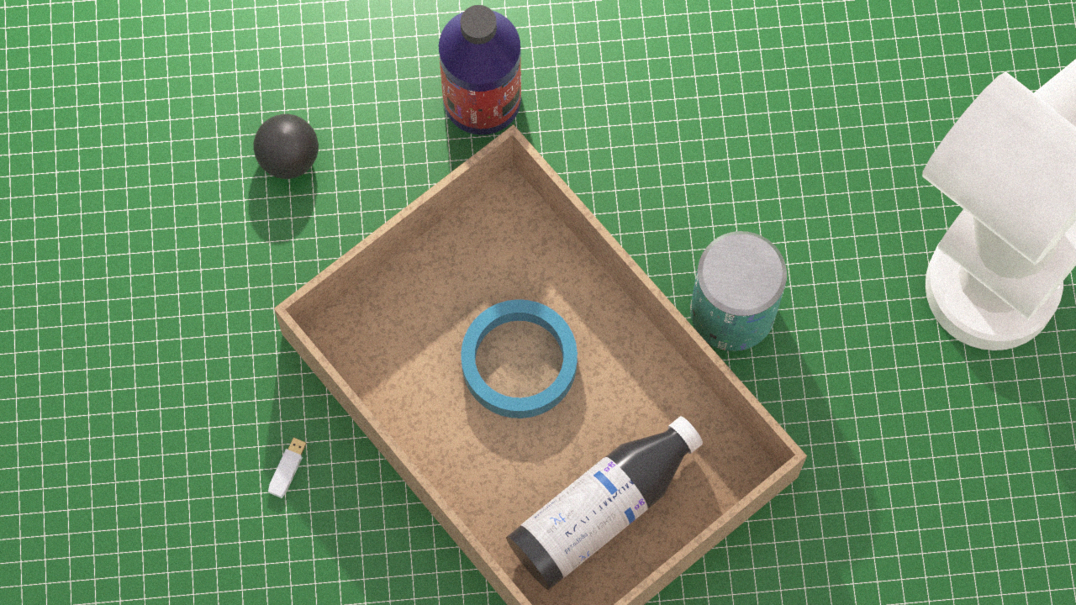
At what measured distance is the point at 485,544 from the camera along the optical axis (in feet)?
6.914

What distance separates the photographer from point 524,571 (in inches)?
82.70

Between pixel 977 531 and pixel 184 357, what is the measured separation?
2.276 feet

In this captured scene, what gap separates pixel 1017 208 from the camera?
161.3 cm

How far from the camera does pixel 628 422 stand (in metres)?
2.140

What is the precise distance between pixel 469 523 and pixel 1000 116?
685mm

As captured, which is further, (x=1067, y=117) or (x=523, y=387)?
(x=523, y=387)

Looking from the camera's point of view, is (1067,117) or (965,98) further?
(965,98)

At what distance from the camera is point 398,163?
221.5 centimetres

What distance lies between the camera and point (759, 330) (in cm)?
211.8

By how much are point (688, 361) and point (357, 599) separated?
34.8 cm

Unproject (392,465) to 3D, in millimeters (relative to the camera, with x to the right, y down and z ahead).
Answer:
(-123, 139, 2124)

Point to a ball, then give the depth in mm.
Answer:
[286, 146], 2161 mm

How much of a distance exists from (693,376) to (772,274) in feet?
0.442

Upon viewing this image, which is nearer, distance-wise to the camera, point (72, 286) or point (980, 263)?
point (980, 263)

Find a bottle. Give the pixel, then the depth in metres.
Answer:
(601, 503), 2.061 metres

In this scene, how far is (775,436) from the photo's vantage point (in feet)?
6.801

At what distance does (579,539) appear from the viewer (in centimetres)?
205.6

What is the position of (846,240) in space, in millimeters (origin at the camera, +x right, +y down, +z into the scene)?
(271, -54, 2194)
